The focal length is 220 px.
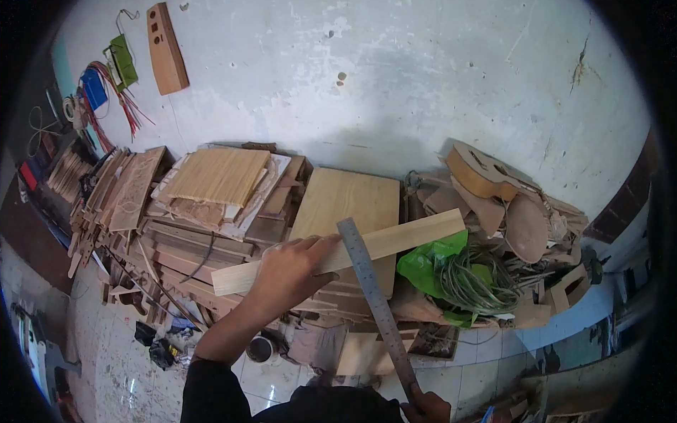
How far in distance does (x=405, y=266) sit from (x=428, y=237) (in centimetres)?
34.0

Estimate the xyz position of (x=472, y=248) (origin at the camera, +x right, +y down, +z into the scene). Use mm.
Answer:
(452, 119, 628)

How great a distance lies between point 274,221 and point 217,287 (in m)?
0.475

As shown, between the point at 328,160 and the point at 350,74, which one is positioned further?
the point at 328,160

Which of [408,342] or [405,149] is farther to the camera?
[408,342]

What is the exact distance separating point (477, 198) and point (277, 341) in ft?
4.501

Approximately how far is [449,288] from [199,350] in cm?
66.0

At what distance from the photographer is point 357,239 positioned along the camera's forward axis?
343 mm

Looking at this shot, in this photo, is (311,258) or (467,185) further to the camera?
(467,185)

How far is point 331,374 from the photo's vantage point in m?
1.072

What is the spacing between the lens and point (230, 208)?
642 millimetres

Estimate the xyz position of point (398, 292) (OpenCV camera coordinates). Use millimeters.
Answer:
(230, 304, 768)

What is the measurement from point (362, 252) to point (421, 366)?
1.346 meters

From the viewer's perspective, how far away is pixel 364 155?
2.891 feet

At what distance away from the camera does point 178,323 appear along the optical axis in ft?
3.864

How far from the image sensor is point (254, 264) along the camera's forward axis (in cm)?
33.4

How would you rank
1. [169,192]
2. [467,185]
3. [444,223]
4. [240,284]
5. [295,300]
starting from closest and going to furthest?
[295,300]
[240,284]
[444,223]
[467,185]
[169,192]

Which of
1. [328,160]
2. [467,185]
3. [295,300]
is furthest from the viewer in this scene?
[328,160]

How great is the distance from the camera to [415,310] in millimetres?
722

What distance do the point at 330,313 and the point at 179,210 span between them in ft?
2.348

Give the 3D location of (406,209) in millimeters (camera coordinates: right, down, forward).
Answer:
(276, -12, 862)

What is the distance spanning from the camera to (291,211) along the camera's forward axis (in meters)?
0.802

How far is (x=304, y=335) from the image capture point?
1.155 meters
